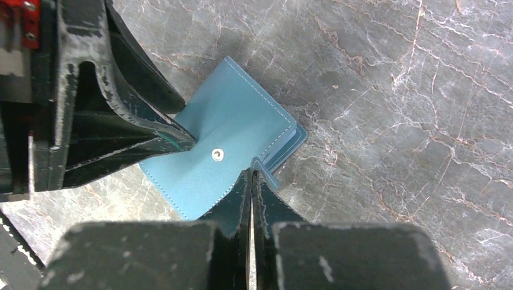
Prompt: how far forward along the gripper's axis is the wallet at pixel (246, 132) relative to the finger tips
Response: It's 3.2 centimeters.

